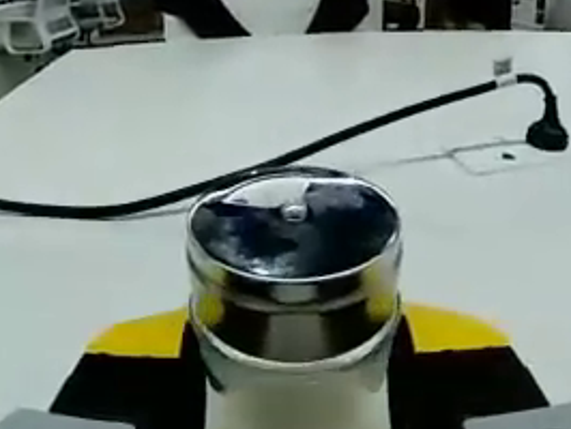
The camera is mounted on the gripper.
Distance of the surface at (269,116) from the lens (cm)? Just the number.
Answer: 40.0
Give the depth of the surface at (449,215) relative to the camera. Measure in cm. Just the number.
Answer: 24.9
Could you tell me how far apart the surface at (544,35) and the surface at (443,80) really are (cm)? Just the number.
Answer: 55.8
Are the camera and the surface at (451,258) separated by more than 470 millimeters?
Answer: no
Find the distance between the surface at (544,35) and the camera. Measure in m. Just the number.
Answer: 0.832
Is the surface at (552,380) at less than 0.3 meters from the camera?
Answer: yes
